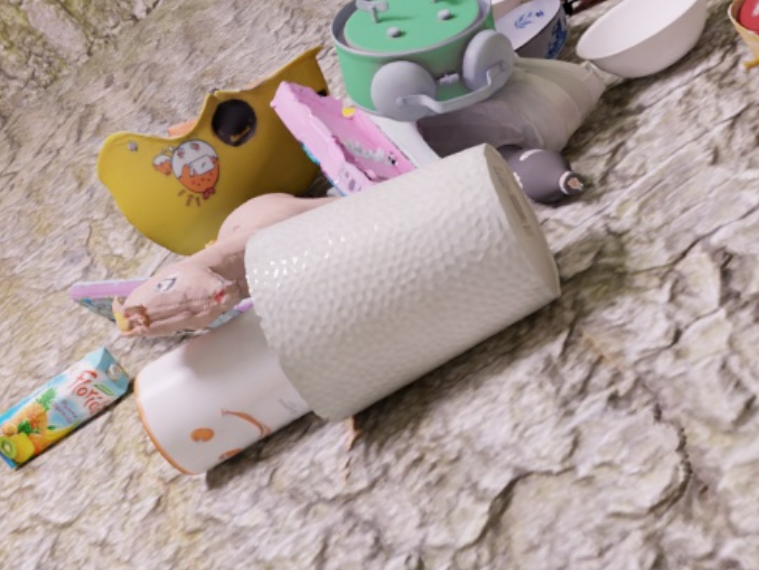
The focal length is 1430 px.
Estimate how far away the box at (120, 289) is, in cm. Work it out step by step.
Edge pixels: (69, 297), (251, 303)
Real size ≈ 15.5 cm
Apparent size = √((251 − 69)² + (303 − 297)²) = 182 px
Depth = focal length × real size / apparent size = 1430 × 15.5 / 182 = 121.8 cm
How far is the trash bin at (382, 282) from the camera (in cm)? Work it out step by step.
Edge pixels: (265, 339), (539, 226)
Real size ≈ 18.6 cm
Apparent size = √((539 − 265)² + (339 − 226)²) = 296 px
Depth = focal length × real size / apparent size = 1430 × 18.6 / 296 = 89.9 cm
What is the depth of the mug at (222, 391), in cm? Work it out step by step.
Edge pixels: (148, 435), (277, 359)
Real size ≈ 10.2 cm
Apparent size = √((277 − 148)² + (435 − 359)²) = 150 px
Depth = focal length × real size / apparent size = 1430 × 10.2 / 150 = 97.2 cm
